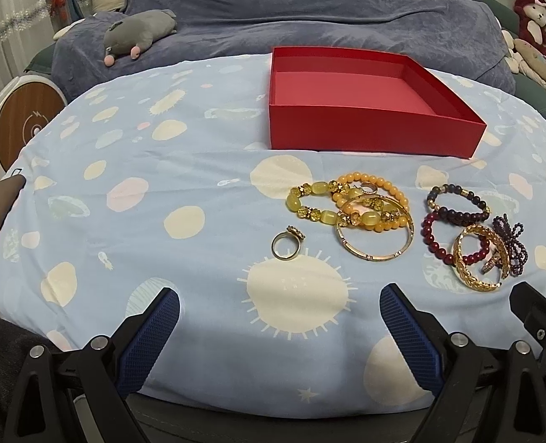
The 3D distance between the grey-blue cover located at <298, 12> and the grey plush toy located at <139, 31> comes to 757 mm.
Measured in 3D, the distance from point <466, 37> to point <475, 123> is 1250 mm.
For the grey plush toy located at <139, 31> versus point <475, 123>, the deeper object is the grey plush toy located at <139, 31>.
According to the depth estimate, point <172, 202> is 212 mm from the camera.
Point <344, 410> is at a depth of 112 mm.
